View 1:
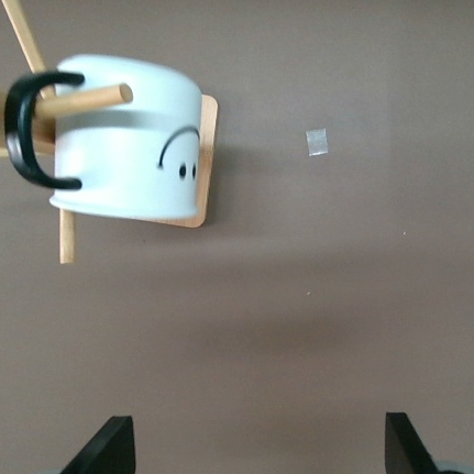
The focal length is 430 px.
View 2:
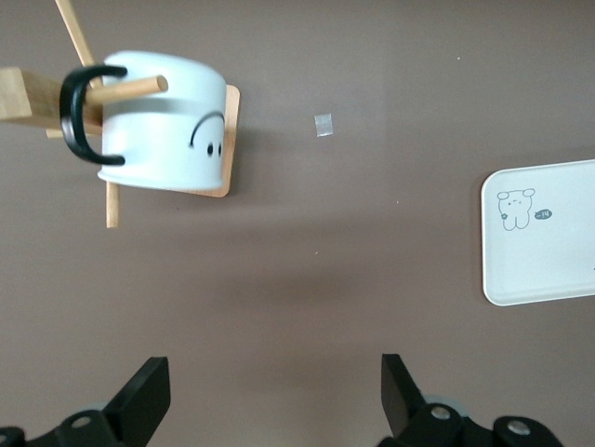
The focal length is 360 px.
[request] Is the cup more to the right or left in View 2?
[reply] left
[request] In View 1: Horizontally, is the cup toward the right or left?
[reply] left
